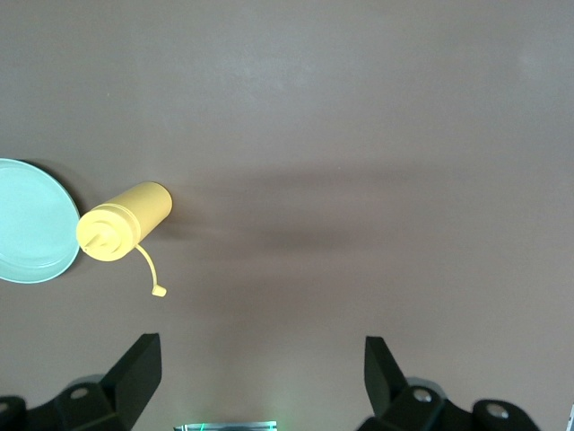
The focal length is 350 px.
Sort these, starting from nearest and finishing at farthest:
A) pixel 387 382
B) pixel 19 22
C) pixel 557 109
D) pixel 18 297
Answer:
pixel 387 382 < pixel 19 22 < pixel 557 109 < pixel 18 297

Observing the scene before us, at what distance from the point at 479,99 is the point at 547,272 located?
32.2 cm

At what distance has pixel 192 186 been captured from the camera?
534 mm

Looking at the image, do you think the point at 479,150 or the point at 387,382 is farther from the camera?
the point at 479,150

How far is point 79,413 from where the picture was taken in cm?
9.7

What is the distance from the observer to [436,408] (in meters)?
0.10

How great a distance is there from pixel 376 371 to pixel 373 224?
0.44 metres

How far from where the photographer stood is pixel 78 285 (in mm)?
581

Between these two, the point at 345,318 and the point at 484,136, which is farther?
the point at 345,318

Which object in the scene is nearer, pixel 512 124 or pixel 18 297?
pixel 512 124

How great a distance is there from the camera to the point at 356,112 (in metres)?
0.51

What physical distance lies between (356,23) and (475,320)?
1.720 ft

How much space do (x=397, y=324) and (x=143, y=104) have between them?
0.55 metres

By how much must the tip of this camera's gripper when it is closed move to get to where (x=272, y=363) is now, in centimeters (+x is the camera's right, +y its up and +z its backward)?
(-2.0, -20.6, -46.5)

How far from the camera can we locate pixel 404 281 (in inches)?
23.05

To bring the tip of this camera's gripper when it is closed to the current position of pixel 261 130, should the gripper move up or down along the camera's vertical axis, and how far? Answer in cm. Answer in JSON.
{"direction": "up", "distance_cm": 18.7}

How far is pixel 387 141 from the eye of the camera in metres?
0.52

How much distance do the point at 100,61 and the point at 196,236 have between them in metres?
0.28

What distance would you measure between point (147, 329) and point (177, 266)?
0.14 meters

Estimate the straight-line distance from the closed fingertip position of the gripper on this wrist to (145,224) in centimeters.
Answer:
31.4

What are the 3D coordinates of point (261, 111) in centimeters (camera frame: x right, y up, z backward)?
(-4.0, 15.3, -50.4)

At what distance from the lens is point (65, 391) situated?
0.10 metres

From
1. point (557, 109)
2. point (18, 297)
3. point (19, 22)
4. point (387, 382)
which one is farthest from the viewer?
point (18, 297)

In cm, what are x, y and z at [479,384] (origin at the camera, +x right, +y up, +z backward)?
(35.9, -31.6, -64.9)

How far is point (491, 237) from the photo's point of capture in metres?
0.56

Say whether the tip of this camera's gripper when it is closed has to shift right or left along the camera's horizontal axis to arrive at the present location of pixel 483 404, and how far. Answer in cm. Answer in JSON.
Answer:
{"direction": "right", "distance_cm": 6.7}

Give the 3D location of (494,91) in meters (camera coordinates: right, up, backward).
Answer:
(0.298, 0.183, -0.500)
